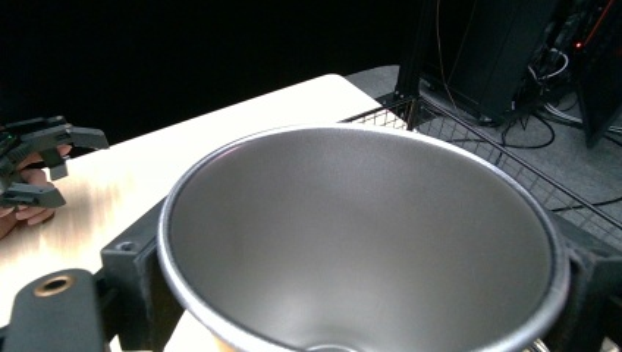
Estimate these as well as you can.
Distance of point (478, 122) from camera < 3.4 ft?
no
Say the depth of point (575, 169).
~4.7 ft
What's the distance between point (207, 137) and point (566, 144)?
~5.8 ft
camera distance: point (566, 144) less than point (85, 162)?
no
Distance, point (478, 122) to point (85, 162)?
~5.6 ft
Is point (207, 137) located more distant from the camera compared to point (454, 96)?
no
Find the distance between point (398, 121) and the camera.
~1.8 ft
